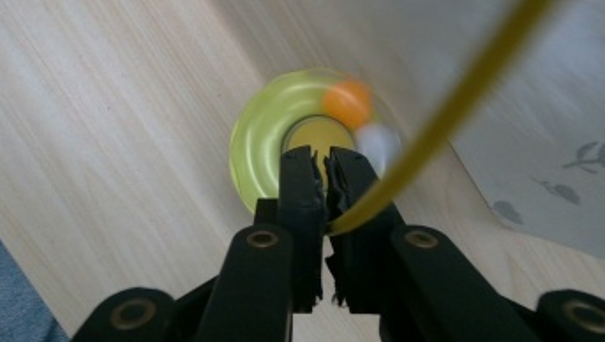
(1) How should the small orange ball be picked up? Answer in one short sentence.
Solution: Close the jaws gently around its middle so it doesn't roll or slip away.
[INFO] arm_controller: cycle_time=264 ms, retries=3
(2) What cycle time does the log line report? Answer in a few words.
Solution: 264 ms
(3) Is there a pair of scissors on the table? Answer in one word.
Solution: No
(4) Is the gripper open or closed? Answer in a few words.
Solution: Nearly closed
(5) The spot @ (584, 120) to the surface at (129, 184), how far, in mm? Digits only.
Solution: 225
